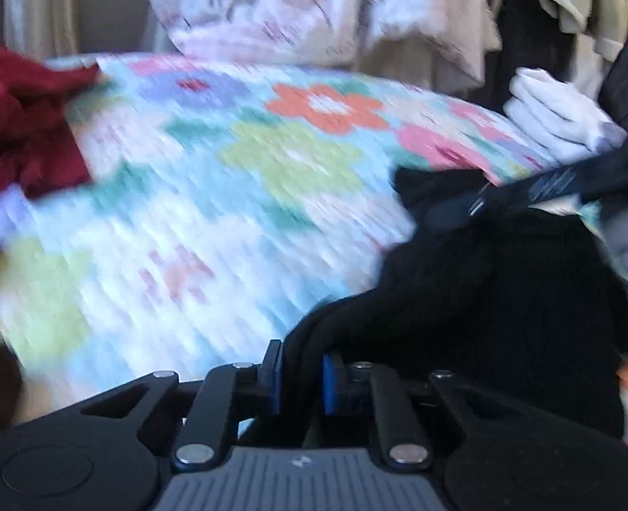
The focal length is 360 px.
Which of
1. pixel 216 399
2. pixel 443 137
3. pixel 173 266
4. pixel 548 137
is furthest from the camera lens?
pixel 548 137

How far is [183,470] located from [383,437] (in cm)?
3.8

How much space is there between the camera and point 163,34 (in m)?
0.720

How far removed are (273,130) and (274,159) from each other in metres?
0.066

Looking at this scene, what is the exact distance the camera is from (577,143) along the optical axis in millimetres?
561

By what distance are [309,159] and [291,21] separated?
1.302 ft

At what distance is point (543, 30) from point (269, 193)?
1152 millimetres

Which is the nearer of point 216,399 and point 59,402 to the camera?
point 216,399

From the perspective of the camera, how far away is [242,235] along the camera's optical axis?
0.250m

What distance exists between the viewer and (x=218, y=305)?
0.199m

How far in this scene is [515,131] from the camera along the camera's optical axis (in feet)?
2.177

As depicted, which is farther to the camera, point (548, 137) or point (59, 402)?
point (548, 137)

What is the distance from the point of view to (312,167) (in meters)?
0.339

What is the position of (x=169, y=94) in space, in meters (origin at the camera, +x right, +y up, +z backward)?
(-0.181, 0.206, -0.404)

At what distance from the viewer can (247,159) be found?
326 mm

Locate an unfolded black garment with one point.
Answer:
[489,303]

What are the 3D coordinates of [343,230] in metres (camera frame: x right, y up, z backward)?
(0.022, 0.019, -0.279)

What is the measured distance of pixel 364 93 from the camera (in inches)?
21.13
